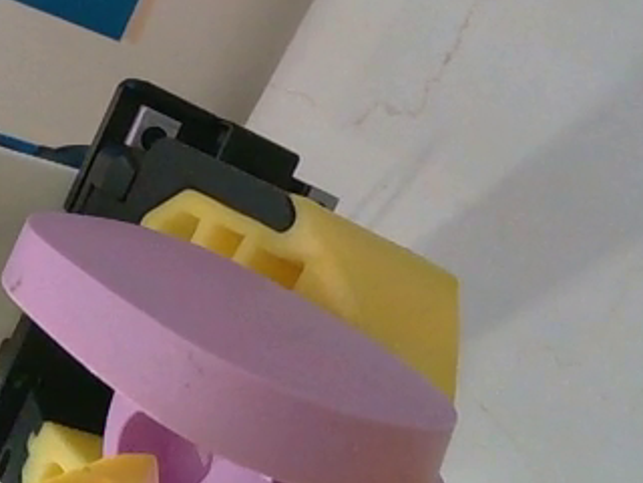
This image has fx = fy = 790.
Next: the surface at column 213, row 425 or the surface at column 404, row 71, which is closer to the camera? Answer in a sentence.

Of the two, the surface at column 213, row 425 and the surface at column 404, row 71, the one nearest the camera is the surface at column 213, row 425.

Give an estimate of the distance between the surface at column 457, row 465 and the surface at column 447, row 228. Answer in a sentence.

The distance of the surface at column 457, row 465 from the surface at column 447, row 228 is about 14.3 cm.

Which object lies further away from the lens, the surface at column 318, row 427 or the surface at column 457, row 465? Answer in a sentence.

Between the surface at column 318, row 427 and the surface at column 457, row 465, the more distant from the lens is the surface at column 457, row 465.

